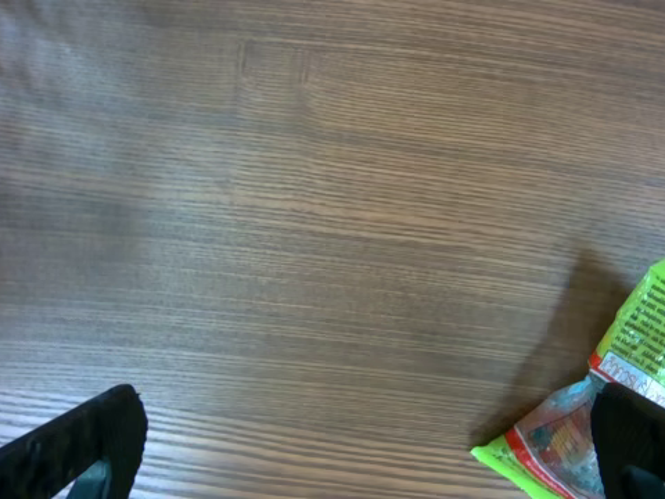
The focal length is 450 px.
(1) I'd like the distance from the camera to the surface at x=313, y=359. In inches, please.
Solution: 10.7 in
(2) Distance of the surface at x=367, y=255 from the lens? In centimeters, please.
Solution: 26.7 cm
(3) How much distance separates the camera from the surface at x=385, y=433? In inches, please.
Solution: 10.8 in
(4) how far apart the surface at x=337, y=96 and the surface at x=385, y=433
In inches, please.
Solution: 8.0 in
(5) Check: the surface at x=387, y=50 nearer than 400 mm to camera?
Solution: yes
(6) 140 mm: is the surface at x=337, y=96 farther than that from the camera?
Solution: yes
